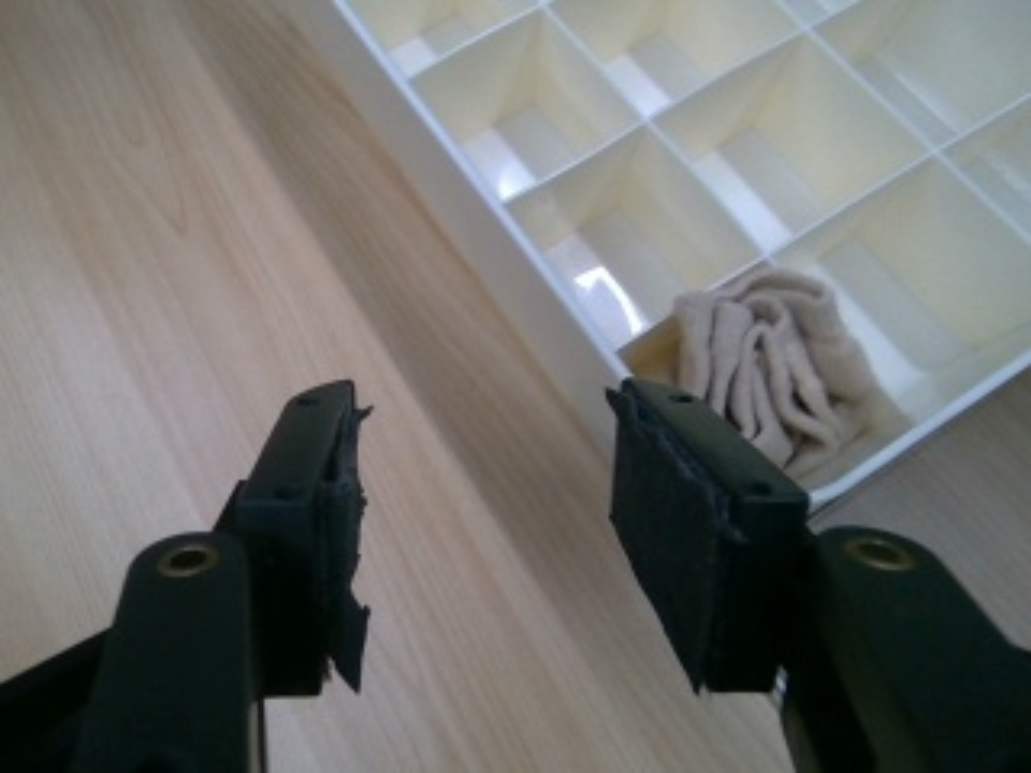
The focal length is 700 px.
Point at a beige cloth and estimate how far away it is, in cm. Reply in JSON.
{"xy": [778, 372], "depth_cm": 18.5}
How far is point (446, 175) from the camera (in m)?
0.21
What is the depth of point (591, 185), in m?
0.23
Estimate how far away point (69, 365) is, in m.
0.27
